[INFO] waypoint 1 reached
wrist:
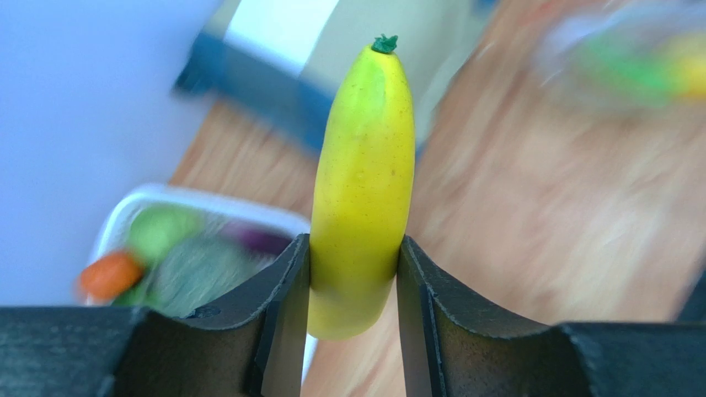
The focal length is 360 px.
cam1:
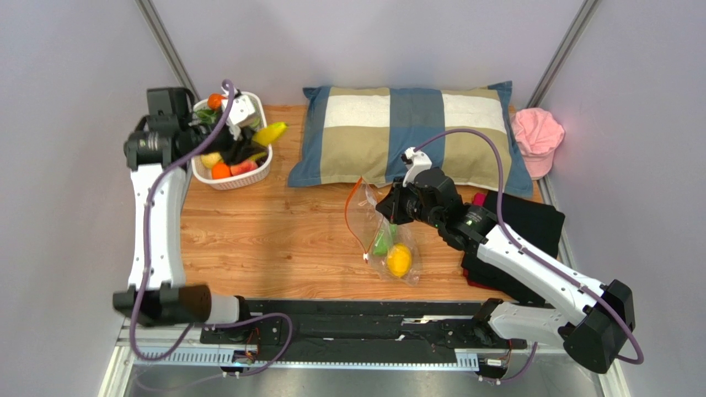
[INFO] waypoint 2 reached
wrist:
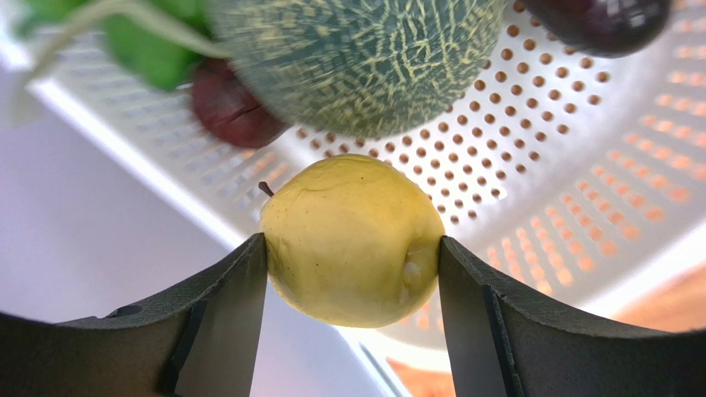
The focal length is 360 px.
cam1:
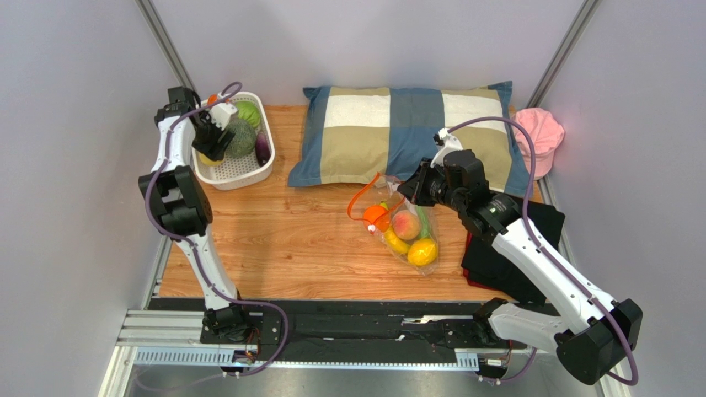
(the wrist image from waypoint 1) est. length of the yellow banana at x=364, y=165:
4.6 inches.
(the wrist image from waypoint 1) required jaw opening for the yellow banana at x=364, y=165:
1.3 inches.
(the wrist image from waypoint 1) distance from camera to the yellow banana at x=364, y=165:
4.4 inches.
